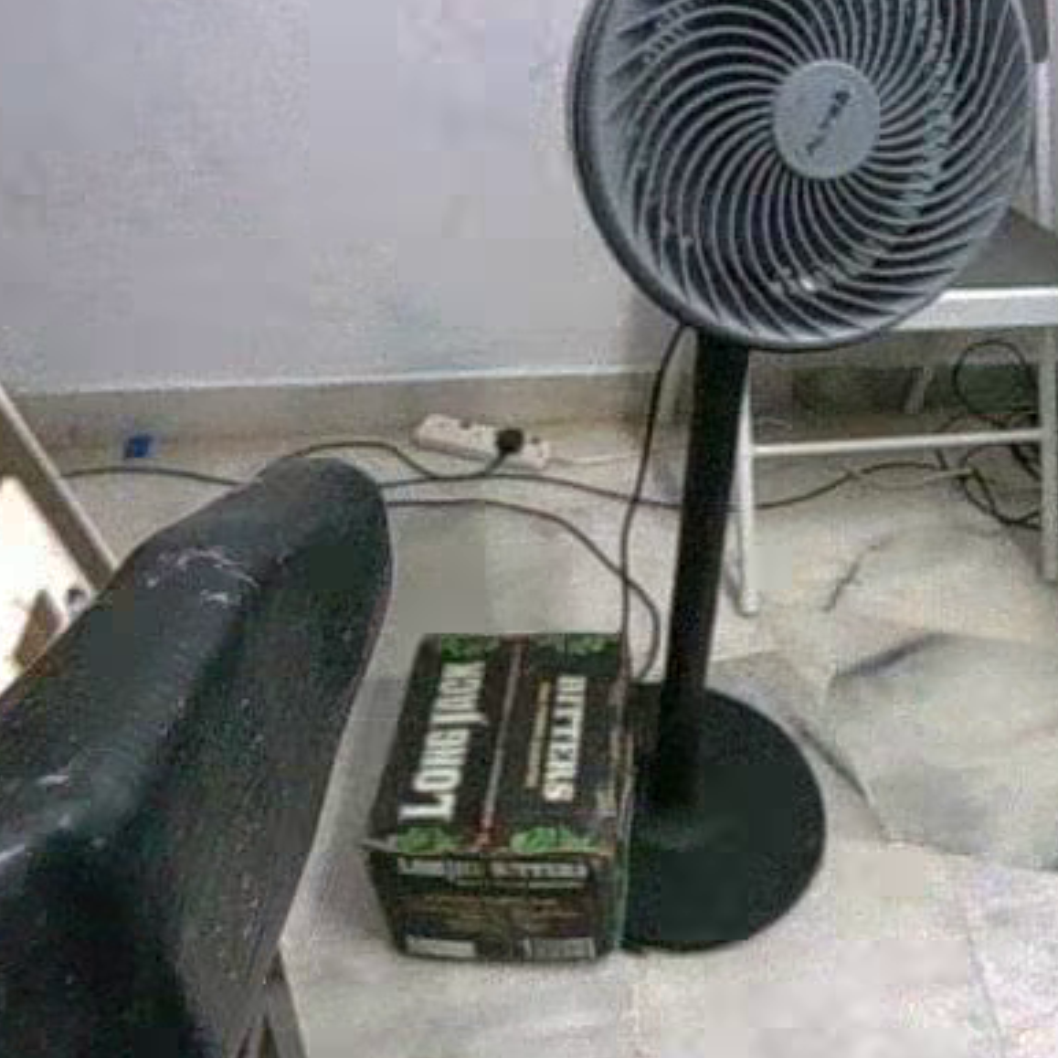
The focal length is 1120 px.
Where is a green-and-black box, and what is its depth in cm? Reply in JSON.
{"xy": [502, 790], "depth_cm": 85.3}
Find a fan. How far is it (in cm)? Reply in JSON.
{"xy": [801, 102], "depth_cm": 58.2}
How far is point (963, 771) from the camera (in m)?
1.085
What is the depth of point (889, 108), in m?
0.602
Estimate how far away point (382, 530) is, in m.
0.100
